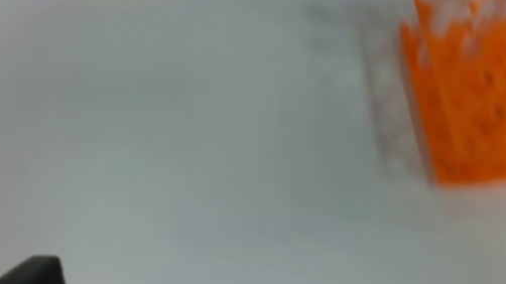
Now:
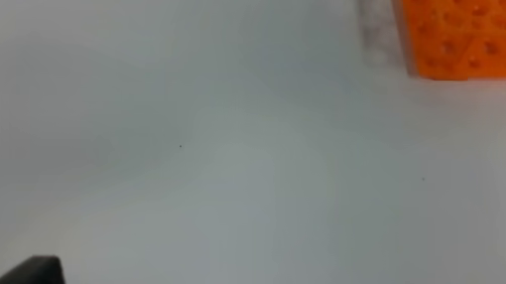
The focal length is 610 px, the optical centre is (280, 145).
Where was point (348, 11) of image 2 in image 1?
[364, 123]
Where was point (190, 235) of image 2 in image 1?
out of view
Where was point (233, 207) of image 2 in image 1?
out of view
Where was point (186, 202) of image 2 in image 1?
out of view
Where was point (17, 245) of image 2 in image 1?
out of view
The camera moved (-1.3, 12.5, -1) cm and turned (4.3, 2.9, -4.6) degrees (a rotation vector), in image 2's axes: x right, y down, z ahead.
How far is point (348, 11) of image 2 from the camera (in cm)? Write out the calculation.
Same point in image 1: (364, 123)
Lens distortion: small
Without the rotation = (364, 123) rotated by (-4.3, -2.9, 4.6) degrees = (332, 174)
Disparity in y = 174 - 11 = 163 px
Pixels from centre = 174 - 145 = 29 px
Depth = (focal length * move down - pixels from centre * move ahead) / disparity = (610 * 12.5 - 29 * (-1)) / 163 = (7625 - (-29)) / 163 = 7654 / 163 = 47.0 cm
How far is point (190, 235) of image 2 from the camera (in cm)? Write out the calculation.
Same point in image 1: out of view, so can't triangulate
Depth by eye: about 34.5 cm
